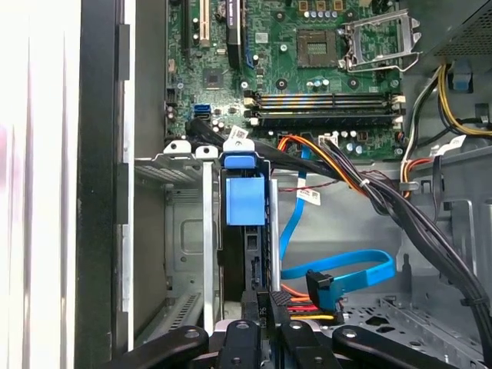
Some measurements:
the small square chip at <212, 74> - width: 0.021 m.
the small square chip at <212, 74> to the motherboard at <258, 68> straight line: 0.049 m.
